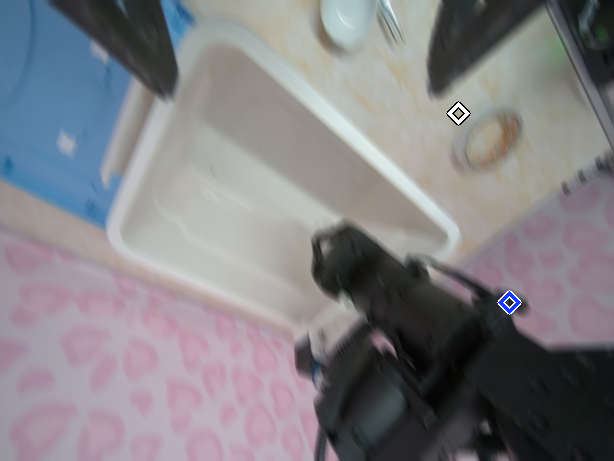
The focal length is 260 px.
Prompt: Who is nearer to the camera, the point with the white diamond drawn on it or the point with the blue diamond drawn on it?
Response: the point with the blue diamond drawn on it

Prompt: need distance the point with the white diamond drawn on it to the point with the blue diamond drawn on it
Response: 32 centimetres

